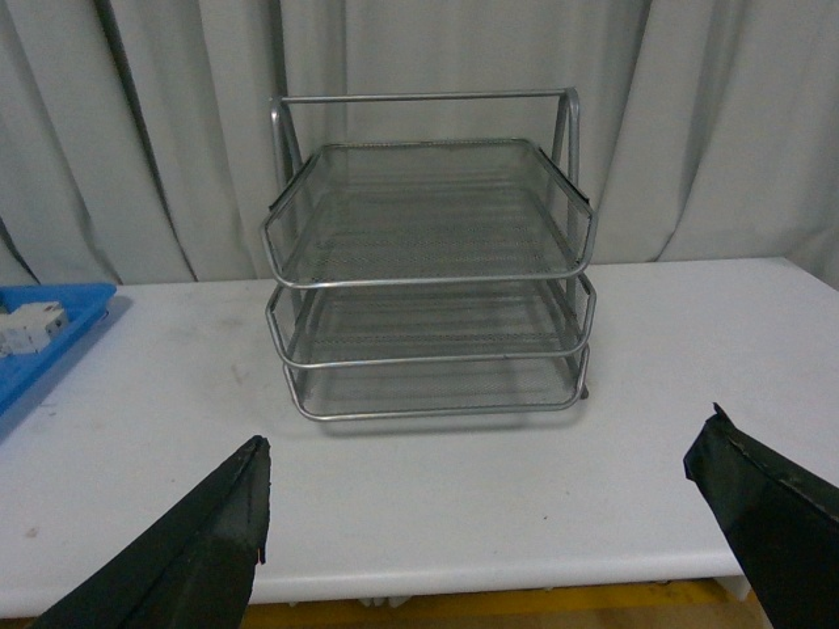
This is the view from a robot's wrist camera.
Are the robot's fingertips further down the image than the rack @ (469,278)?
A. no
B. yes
B
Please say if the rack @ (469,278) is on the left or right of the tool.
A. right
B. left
A
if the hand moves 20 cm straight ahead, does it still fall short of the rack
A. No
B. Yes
B
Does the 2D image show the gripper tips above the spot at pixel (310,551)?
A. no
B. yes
B
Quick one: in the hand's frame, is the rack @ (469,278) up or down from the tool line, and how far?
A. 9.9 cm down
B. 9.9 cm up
A
